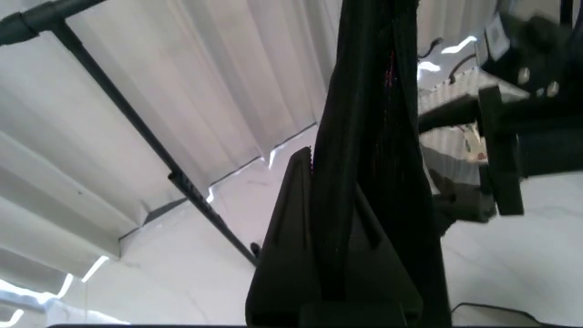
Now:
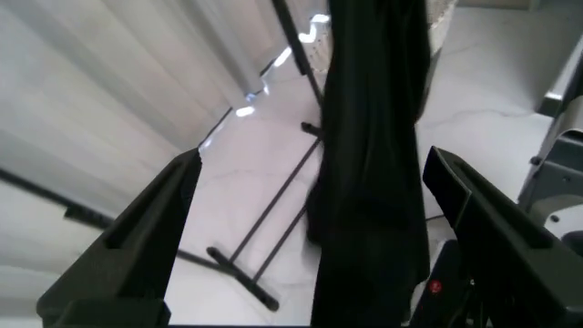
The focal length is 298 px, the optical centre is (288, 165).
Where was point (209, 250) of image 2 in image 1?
[253, 245]
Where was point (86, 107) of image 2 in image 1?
[200, 85]
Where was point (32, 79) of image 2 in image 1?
[171, 52]
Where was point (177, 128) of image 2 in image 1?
[262, 125]
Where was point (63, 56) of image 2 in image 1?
[200, 39]
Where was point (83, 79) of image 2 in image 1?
[207, 62]
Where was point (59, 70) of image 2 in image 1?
[193, 50]
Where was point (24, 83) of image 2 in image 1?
[164, 53]
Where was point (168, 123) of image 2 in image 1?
[257, 119]
